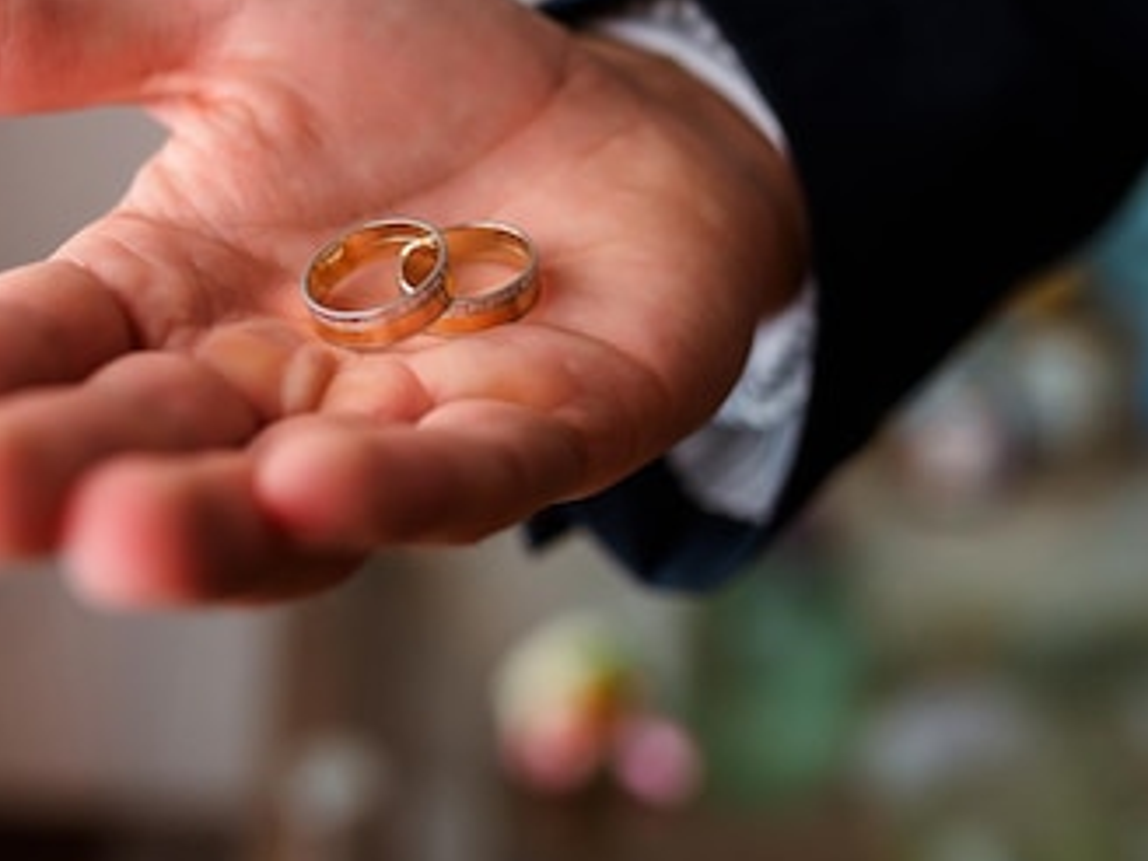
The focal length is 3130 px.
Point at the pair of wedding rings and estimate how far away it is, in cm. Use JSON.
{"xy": [418, 281], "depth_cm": 47.1}
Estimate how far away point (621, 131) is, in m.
0.489
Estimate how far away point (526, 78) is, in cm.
49.0
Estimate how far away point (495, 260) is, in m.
0.478
